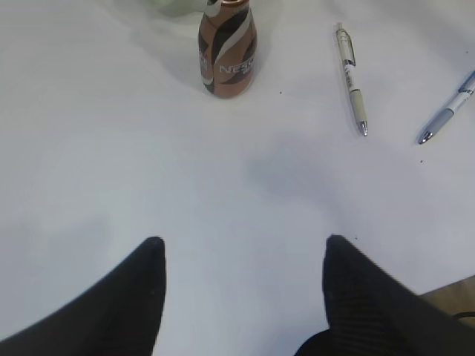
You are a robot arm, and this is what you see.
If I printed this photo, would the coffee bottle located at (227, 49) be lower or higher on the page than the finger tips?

Higher

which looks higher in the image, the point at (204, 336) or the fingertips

The fingertips

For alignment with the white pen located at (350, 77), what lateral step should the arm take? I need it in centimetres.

12.5 centimetres right

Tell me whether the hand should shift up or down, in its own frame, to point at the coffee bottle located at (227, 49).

Up

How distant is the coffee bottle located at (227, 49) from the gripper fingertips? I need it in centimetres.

24.0 centimetres

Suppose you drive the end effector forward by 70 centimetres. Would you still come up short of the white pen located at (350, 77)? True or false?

False

